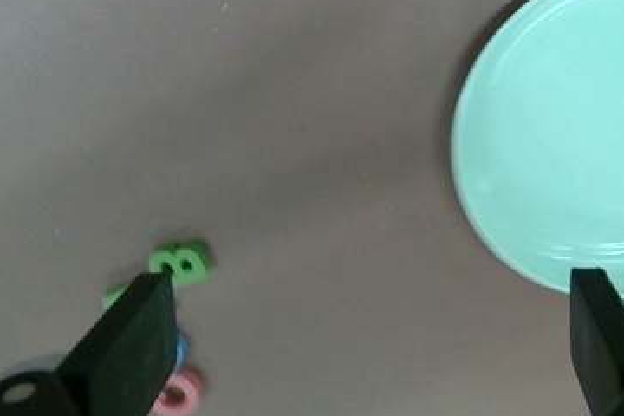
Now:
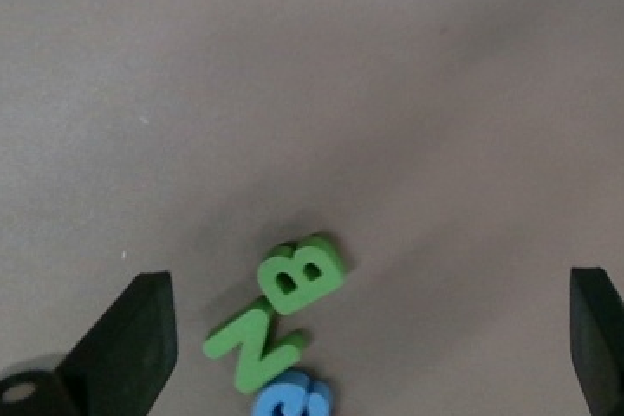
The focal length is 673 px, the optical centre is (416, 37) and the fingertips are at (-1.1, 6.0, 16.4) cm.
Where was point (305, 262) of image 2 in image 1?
[183, 258]
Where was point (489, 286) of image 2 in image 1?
[306, 294]
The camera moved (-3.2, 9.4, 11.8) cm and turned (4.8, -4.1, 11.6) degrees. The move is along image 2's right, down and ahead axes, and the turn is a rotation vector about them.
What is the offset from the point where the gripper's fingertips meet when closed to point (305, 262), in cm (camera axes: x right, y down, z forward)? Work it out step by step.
In image 1: (183, 258)
Lens distortion: small
Without the rotation = (183, 258) rotated by (-4.8, 4.1, -11.6) degrees = (284, 356)
Disparity in y = 356 - 262 = 94 px
Pixels from centre = 356 - 37 = 319 px
Depth = (focal length · move down - pixels from centre · move ahead) / disparity = (673 · 9.4 - 319 · 11.8) / 94 = (6326.2 - 3764.2) / 94 = 2562 / 94 = 27.3 cm
Right of the camera = (x - centre x) · depth / focal length = (305 - 416) · 27.3 / 673 = -4.5 cm
Down from the camera = (y - centre y) · depth / focal length = (262 - 37) · 27.3 / 673 = 9.1 cm
Offset = (right, down, depth) - fingertips = (-4.5, 9.1, 27.3) - (-1.1, 6.0, 16.4) = (-3.4, 3.1, 10.9) cm
Between the fingers? no
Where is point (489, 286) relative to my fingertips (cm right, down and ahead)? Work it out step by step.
In image 1: (306, 294)
Lens distortion: small
Without the rotation = (306, 294) rotated by (-4.8, 4.1, -11.6) degrees = (413, 371)
Disparity in y = 371 - 286 = 85 px
Pixels from centre = 371 - 37 = 334 px
Depth = (focal length · move down - pixels from centre · move ahead) / disparity = (673 · 9.4 - 334 · 11.8) / 85 = (6326.2 - 3941.2) / 85 = 2385 / 85 = 28.1 cm
Right of the camera = (x - centre x) · depth / focal length = (489 - 416) · 28.1 / 673 = 3.0 cm
Down from the camera = (y - centre y) · depth / focal length = (286 - 37) · 28.1 / 673 = 10.4 cm
Offset = (right, down, depth) - fingertips = (3.0, 10.4, 28.1) - (-1.1, 6.0, 16.4) = (4.1, 4.4, 11.7) cm
Between the fingers? no
